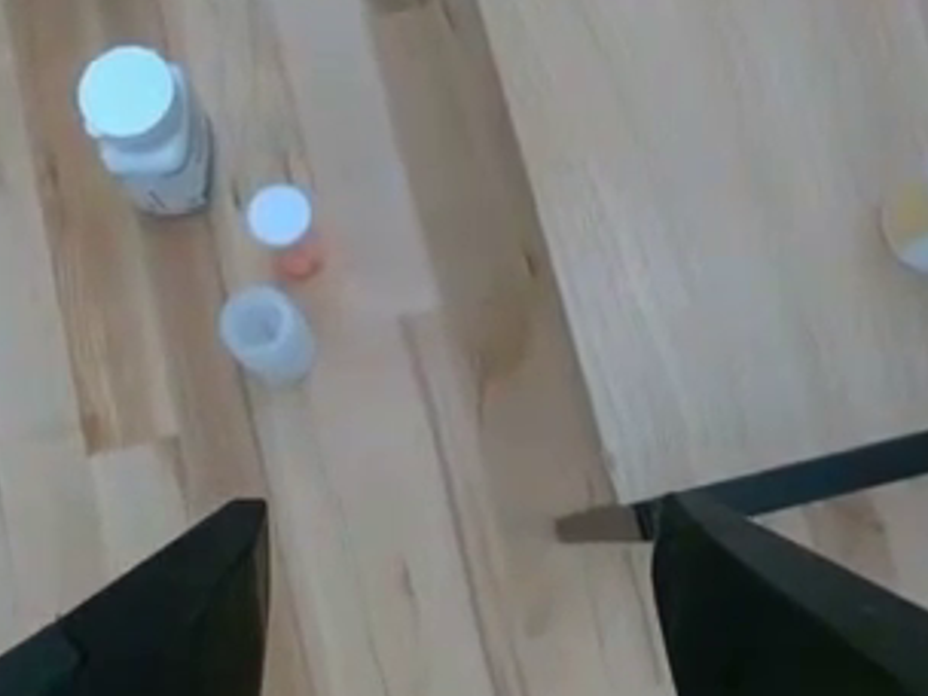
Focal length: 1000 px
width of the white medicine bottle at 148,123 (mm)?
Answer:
46
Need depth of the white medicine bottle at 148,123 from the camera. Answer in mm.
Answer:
396
